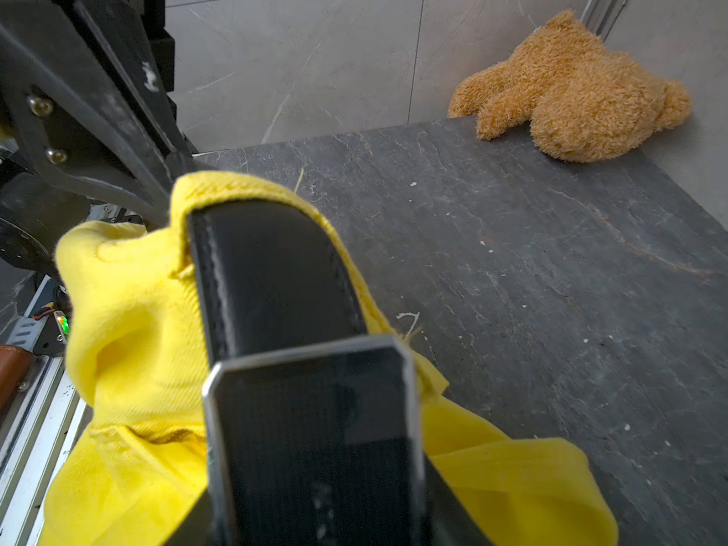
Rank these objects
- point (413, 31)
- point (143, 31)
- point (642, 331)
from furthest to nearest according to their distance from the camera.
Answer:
1. point (413, 31)
2. point (642, 331)
3. point (143, 31)

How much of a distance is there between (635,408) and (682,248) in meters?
0.205

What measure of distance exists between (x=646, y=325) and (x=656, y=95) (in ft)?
0.807

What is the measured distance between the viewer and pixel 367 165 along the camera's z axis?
481 millimetres

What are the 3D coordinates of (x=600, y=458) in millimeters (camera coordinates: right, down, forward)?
(186, 137, 264)

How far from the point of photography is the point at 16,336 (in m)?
0.312

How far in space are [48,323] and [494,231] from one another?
1.775ft

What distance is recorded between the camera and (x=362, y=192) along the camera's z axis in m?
0.445

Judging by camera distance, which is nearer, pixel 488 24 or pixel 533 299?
pixel 533 299

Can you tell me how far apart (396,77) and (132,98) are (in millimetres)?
542

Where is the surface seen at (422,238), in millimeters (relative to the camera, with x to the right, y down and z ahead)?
(71, -40, 394)

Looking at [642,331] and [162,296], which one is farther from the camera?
[642,331]

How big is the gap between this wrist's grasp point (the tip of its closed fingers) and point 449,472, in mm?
157

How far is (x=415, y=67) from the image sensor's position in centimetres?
54.7

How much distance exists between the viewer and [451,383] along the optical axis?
11.62 inches

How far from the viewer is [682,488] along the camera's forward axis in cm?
25.5

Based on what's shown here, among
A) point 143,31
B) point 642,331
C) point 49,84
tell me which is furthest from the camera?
point 642,331

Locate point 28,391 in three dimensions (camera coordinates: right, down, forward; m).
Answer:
(-0.347, 0.115, 0.280)

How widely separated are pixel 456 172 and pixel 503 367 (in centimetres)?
27.4

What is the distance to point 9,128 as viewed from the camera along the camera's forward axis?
0.344ft

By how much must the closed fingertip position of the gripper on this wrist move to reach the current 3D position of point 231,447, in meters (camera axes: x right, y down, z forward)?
(-0.014, -0.021, -0.042)

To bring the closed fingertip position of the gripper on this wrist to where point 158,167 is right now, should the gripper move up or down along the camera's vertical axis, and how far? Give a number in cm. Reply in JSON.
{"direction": "up", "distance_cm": 8.6}

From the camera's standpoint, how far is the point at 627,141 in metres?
0.403

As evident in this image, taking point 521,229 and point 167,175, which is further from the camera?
point 521,229

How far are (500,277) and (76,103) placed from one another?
0.369m

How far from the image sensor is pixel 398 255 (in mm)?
380

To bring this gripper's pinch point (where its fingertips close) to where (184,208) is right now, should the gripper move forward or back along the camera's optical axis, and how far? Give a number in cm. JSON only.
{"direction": "back", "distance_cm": 2.5}
